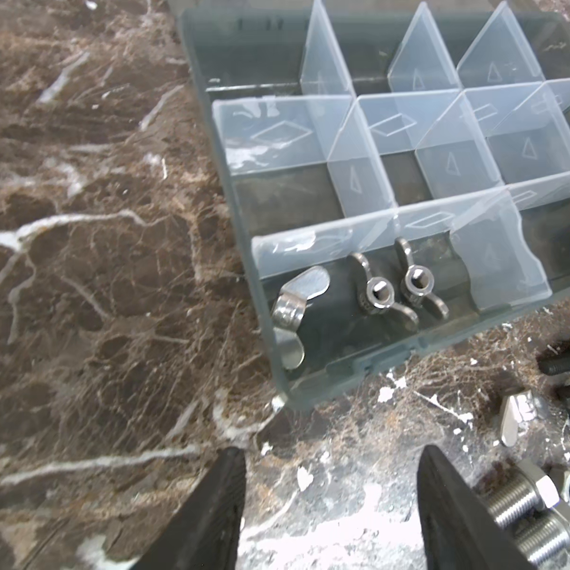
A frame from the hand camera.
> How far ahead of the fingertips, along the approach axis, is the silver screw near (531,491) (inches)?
2.0
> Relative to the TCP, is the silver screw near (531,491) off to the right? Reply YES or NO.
YES
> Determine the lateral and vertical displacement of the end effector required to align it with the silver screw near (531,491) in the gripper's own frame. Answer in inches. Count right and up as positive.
[4.5, -3.7]
